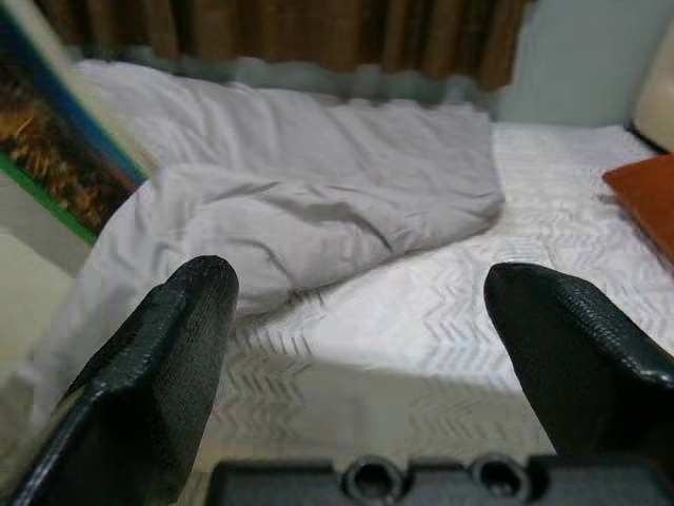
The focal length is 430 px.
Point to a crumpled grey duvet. (305, 211)
